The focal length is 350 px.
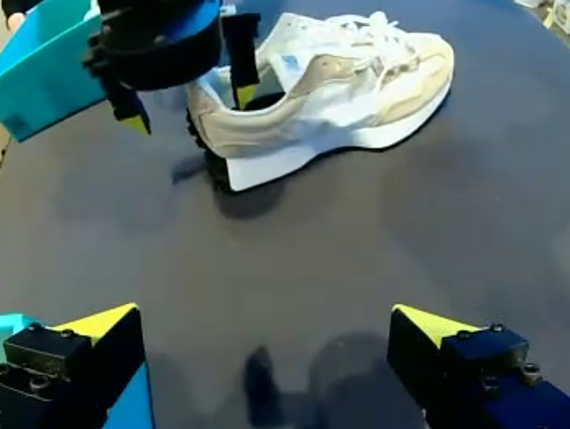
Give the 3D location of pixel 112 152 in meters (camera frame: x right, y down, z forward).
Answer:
(-0.231, -0.080, 0.420)

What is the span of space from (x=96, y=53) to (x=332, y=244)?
23.4 cm

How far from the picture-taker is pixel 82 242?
355mm

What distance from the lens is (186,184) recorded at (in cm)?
36.4

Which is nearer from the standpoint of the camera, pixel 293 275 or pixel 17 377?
pixel 17 377

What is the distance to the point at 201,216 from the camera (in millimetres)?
341

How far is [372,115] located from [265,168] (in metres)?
0.11

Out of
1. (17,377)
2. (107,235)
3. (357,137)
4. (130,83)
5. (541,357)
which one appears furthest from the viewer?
(107,235)

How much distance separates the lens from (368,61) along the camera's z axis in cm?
26.9

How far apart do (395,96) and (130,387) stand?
13.51 inches

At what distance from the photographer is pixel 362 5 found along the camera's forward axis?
473mm

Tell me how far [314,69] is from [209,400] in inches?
10.97

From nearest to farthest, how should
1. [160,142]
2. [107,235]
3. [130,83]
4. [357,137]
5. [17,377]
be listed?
[17,377]
[130,83]
[357,137]
[107,235]
[160,142]

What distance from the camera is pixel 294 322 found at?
0.893 feet

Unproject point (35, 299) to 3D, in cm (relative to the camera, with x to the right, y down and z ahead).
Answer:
(-29.4, 11.1, 32.8)

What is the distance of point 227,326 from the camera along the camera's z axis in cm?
28.1

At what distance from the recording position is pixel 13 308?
0.33 m

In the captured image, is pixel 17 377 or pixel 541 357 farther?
pixel 541 357

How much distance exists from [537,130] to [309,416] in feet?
1.19

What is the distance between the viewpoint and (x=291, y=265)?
29.6 cm

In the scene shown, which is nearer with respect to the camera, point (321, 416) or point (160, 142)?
point (321, 416)

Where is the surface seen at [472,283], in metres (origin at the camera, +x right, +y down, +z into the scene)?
(0.154, 0.060, 0.254)

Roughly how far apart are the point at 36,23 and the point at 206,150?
25.81 inches
